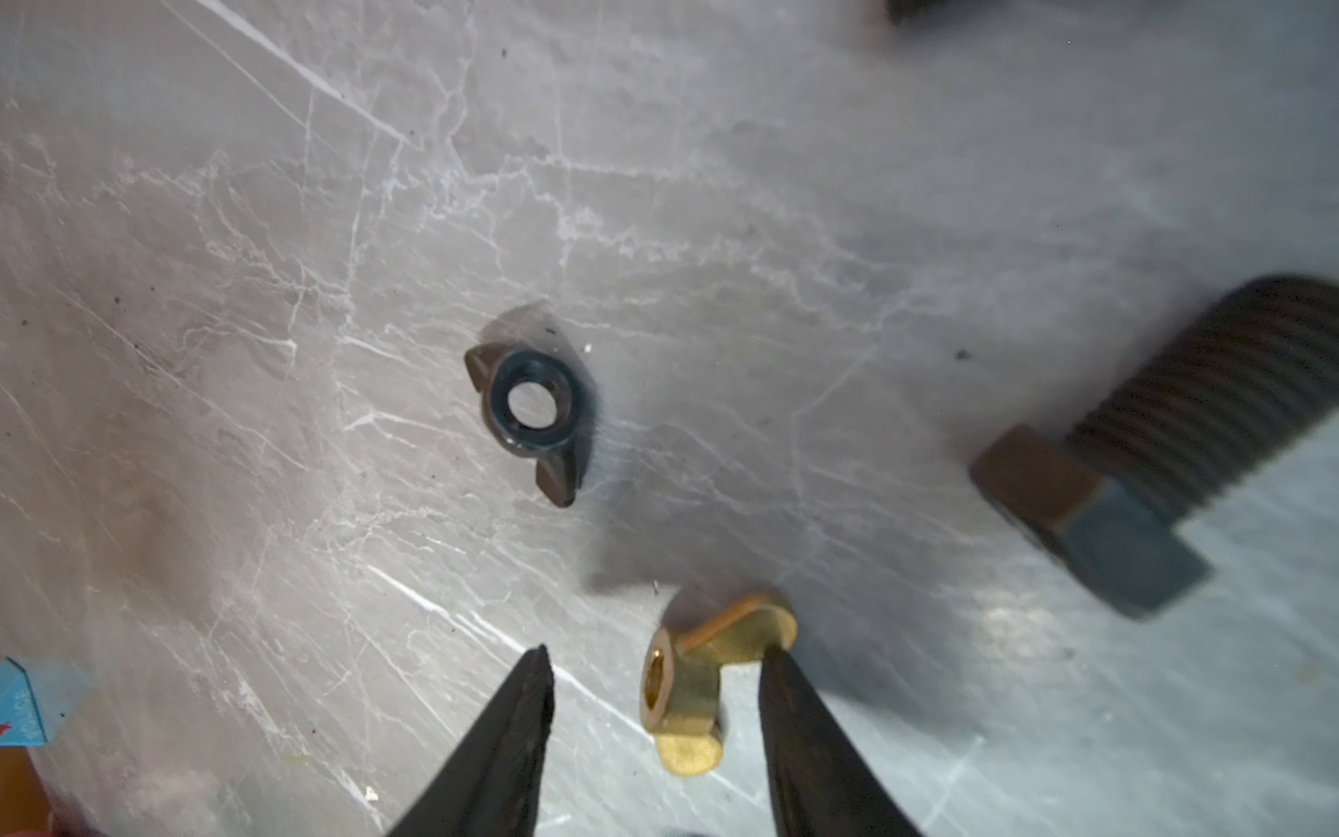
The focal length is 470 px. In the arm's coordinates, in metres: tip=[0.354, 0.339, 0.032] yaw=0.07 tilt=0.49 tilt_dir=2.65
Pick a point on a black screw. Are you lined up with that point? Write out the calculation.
Black screw: at (1160, 448)
Spot straight below the gripper: (660, 656)
Offset right in the picture ~ 0.068 m
Offset up in the picture ~ 0.052 m
Picture right, in the arm's axes = (cos(yaw), sin(yaw)) = (cos(0.07), sin(0.07)) = (0.998, 0.070)
Picture up, in the arm's axes = (-sin(yaw), cos(yaw)) = (-0.070, 0.998)
Move = offset right * picture right + offset up * picture up = 0.068 * (0.998, 0.070) + 0.052 * (-0.070, 0.998) = (0.064, 0.057) m
New position = tip + move = (0.354, 0.339) + (0.064, 0.057) = (0.418, 0.396) m
Distance to move = sqrt(0.064**2 + 0.057**2) = 0.086 m
Lined up (within 0.02 m)? 0.086 >= 0.02, so no
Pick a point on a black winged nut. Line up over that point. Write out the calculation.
Black winged nut: at (532, 405)
Spot straight below the gripper: (660, 656)
Offset right in the picture ~ -0.036 m
Offset up in the picture ~ 0.046 m
Picture right, in the arm's axes = (cos(yaw), sin(yaw)) = (cos(0.07), sin(0.07)) = (0.998, 0.070)
Picture up, in the arm's axes = (-sin(yaw), cos(yaw)) = (-0.070, 0.998)
Move = offset right * picture right + offset up * picture up = -0.036 * (0.998, 0.070) + 0.046 * (-0.070, 0.998) = (-0.039, 0.043) m
New position = tip + move = (0.354, 0.339) + (-0.039, 0.043) = (0.315, 0.382) m
Distance to move = sqrt((-0.039)**2 + 0.043**2) = 0.058 m
Already lined up (within 0.02 m)? 0.058 >= 0.02, so no
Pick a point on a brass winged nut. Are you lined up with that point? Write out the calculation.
Brass winged nut: at (696, 681)
Spot straight below the gripper: (660, 656)
Offset right in the picture ~ 0.008 m
Offset up in the picture ~ -0.003 m
Picture right, in the arm's axes = (cos(yaw), sin(yaw)) = (cos(0.07), sin(0.07)) = (0.998, 0.070)
Picture up, in the arm's axes = (-sin(yaw), cos(yaw)) = (-0.070, 0.998)
Move = offset right * picture right + offset up * picture up = 0.008 * (0.998, 0.070) + (-0.003) * (-0.070, 0.998) = (0.008, -0.002) m
New position = tip + move = (0.354, 0.339) + (0.008, -0.002) = (0.362, 0.337) m
Distance to move = sqrt(0.008**2 + (-0.002)**2) = 0.008 m
Lined up (within 0.02 m)? 0.008 < 0.02, so yes
